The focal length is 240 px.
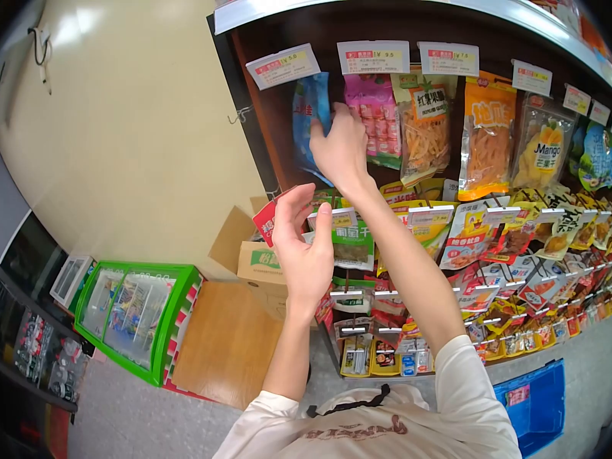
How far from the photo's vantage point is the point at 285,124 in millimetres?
453

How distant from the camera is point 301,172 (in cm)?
51.2

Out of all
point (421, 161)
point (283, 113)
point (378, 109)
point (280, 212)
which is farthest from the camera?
point (283, 113)

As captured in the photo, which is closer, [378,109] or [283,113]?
[378,109]

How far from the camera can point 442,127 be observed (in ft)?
1.081

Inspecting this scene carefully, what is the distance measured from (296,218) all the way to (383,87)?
0.821ft

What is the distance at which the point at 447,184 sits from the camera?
1.475ft

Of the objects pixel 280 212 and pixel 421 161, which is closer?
pixel 280 212

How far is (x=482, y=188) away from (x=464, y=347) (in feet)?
0.968

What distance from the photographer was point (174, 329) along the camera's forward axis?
0.920 meters

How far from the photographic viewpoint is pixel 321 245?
10.47 inches

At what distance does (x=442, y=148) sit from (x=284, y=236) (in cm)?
32.9

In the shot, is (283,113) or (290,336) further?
(283,113)

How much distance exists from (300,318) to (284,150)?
13.61 inches

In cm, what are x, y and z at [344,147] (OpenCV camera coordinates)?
(5.1, -10.9, 29.3)

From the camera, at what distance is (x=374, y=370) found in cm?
112.1

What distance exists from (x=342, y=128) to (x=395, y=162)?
0.147 metres

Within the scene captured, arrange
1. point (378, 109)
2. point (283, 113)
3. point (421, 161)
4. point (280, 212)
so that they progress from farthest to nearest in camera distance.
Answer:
point (283, 113) > point (421, 161) > point (378, 109) > point (280, 212)

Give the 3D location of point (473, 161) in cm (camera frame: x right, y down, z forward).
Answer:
(29.5, -12.4, 32.4)

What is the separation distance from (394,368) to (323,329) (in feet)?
2.398

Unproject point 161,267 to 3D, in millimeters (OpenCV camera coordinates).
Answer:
(-861, 218, 1195)

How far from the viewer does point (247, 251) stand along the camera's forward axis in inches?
27.30

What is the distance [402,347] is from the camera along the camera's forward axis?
3.384 feet
